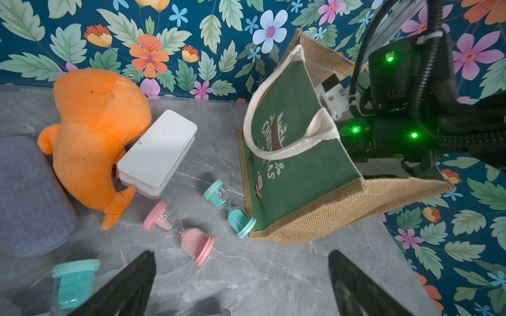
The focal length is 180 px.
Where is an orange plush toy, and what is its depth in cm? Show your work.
Location: (102, 105)
Endpoints: (78, 200), (107, 70)
Apparent size = sqrt((107 - 78)**2 + (200 - 70)**2) = 133 px
Actual size ~ 18.2 cm
Depth = focal length * actual size / apparent size = 180 * 18.2 / 133 = 24.6 cm
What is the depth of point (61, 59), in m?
0.304
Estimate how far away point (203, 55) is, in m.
0.385
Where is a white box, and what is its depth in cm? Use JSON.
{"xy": [148, 165], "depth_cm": 26.9}
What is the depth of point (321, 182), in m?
0.205
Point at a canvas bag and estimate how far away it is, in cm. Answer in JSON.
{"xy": [308, 192], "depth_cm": 22.6}
